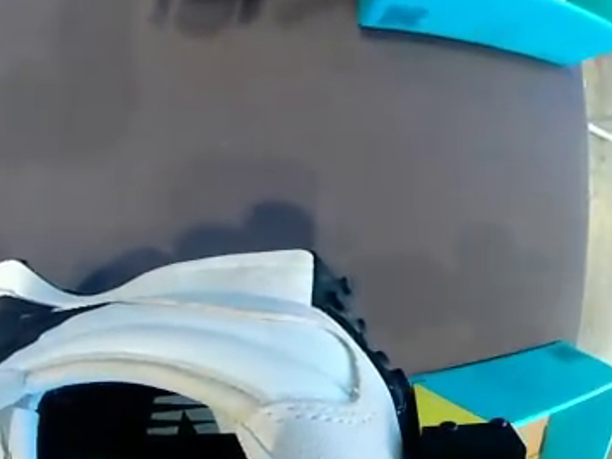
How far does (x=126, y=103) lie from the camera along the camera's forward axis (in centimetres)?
34.4

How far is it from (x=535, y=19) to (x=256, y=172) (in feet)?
1.087

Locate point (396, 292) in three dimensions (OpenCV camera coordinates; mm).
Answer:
(99, 69, 384)

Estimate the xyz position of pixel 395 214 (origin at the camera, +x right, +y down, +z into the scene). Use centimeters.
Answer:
(9.4, -1.6, 37.6)

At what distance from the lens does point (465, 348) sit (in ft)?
1.304

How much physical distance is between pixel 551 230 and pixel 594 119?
1.392m

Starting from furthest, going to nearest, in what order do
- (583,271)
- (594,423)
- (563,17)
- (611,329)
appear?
(611,329), (583,271), (594,423), (563,17)

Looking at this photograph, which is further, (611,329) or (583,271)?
(611,329)

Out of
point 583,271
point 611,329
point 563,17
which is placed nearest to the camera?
point 563,17

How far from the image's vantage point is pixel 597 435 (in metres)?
0.304

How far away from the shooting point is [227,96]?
1.157 ft

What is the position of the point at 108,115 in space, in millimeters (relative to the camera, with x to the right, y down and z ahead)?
(-224, -125, 344)

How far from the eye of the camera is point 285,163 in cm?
36.4

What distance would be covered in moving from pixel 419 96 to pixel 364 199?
0.131 m

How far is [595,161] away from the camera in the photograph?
1237 mm

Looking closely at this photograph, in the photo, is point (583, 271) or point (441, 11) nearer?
point (441, 11)

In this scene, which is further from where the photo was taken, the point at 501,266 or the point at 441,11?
the point at 501,266

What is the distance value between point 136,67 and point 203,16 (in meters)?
0.090

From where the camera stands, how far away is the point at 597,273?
1.293 meters

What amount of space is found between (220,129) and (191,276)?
268mm

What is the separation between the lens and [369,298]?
0.383 m

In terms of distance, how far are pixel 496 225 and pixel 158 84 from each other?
0.418m

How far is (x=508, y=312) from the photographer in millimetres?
398
